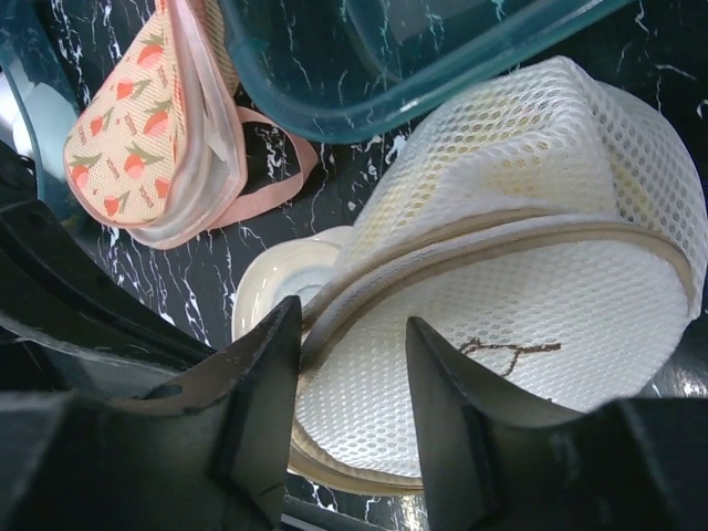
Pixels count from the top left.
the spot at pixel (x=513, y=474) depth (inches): 2.1
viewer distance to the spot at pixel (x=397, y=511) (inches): 13.1
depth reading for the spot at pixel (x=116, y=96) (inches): 15.1
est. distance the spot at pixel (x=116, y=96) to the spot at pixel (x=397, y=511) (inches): 16.7
